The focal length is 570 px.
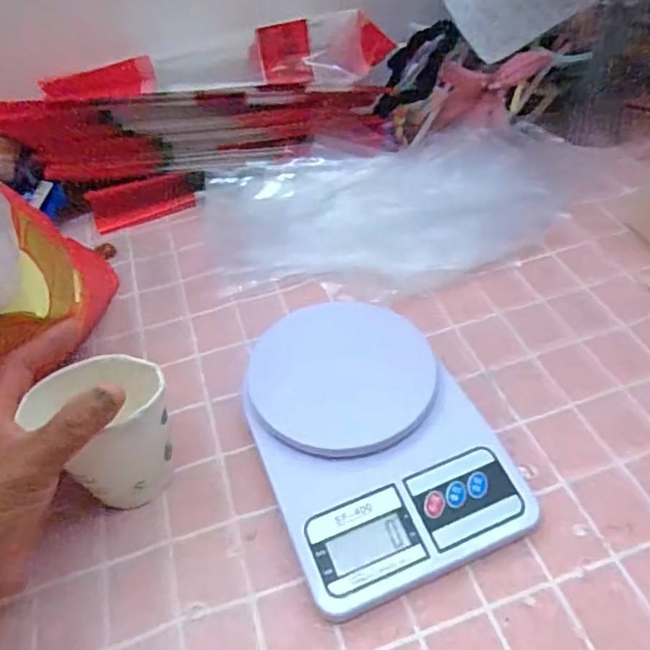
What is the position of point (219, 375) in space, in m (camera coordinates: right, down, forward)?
(-0.082, 0.039, 0.440)

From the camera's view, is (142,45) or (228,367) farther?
(142,45)

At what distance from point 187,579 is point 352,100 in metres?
0.490

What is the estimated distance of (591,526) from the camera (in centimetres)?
33.0

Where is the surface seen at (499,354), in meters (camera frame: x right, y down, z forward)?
(0.131, 0.022, 0.425)

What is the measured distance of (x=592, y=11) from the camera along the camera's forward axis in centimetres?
56.1

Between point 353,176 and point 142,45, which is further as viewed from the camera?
point 142,45

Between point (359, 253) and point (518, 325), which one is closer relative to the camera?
point (518, 325)

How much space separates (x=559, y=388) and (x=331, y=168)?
0.314 meters

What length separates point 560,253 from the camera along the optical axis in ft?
1.617

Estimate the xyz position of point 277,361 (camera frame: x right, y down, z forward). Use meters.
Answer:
(-0.034, 0.025, 0.396)

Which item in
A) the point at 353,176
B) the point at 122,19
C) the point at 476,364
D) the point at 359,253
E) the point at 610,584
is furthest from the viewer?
the point at 122,19

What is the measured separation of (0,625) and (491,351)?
34.6 cm

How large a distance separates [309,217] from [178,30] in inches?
15.37

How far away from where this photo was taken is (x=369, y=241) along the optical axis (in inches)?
20.31

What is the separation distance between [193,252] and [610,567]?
41.9 centimetres

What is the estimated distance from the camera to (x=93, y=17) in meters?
0.657

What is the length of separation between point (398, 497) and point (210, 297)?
0.843 feet

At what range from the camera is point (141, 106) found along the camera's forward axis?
0.538m

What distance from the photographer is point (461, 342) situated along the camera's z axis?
1.426 ft

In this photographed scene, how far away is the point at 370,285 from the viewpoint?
0.487 meters

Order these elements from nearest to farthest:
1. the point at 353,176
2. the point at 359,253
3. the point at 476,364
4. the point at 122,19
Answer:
the point at 476,364 → the point at 359,253 → the point at 353,176 → the point at 122,19

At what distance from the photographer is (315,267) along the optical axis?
50.8 centimetres
